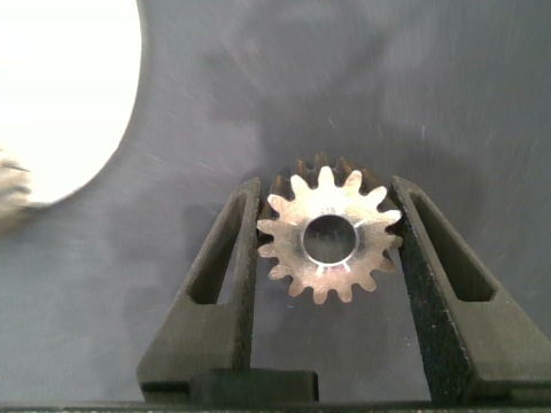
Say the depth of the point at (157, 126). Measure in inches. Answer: 5.3 inches, roughly.
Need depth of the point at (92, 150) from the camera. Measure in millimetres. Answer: It's 135 millimetres away.
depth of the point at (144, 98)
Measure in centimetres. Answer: Somewhere near 13.2 centimetres.
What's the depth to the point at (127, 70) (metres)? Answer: 0.125 metres from the camera.
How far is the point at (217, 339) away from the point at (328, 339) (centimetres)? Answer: ~10.3 centimetres
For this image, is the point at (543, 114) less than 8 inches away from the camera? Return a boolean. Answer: true
